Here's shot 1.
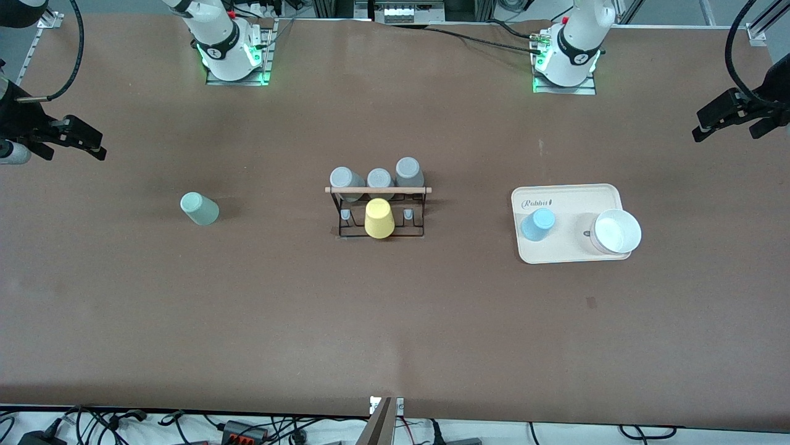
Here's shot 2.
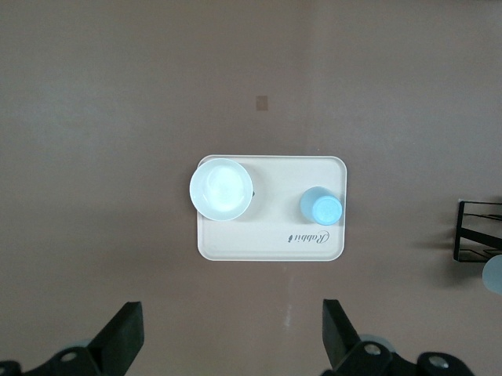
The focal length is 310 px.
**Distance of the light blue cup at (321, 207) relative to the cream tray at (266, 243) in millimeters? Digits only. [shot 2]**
157

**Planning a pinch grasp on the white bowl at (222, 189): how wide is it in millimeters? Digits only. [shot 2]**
122

